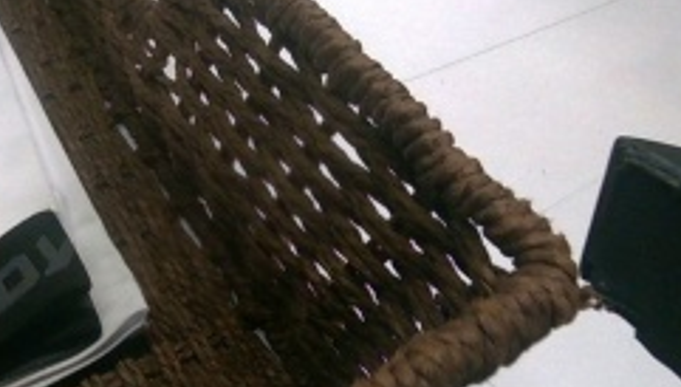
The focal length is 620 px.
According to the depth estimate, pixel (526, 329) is 10.3 cm from the camera.
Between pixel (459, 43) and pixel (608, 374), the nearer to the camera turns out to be pixel (608, 374).
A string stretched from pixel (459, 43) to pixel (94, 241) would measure 23.2 cm.
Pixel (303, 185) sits 16.1 cm from the camera.
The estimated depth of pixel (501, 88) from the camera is 33.7 cm.
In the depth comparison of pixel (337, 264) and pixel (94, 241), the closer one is pixel (337, 264).
